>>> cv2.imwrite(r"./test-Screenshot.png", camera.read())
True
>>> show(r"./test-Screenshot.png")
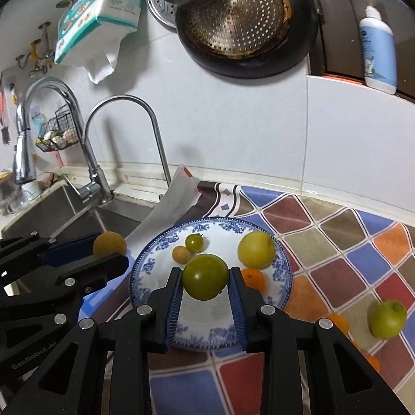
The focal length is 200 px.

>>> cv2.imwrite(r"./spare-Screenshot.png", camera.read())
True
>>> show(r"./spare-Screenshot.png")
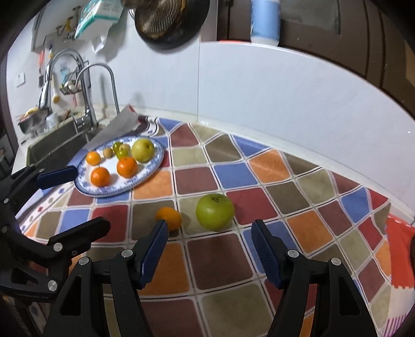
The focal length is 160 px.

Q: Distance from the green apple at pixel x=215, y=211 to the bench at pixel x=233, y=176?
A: 12.5 centimetres
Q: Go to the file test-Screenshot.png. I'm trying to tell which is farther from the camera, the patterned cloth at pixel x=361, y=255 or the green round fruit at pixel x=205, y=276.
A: The patterned cloth
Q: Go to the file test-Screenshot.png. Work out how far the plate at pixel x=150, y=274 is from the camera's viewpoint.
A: 26.4 centimetres
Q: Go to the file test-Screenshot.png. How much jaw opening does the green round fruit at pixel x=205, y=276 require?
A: 2.7 centimetres
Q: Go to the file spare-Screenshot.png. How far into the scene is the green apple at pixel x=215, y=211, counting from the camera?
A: 18.7 centimetres
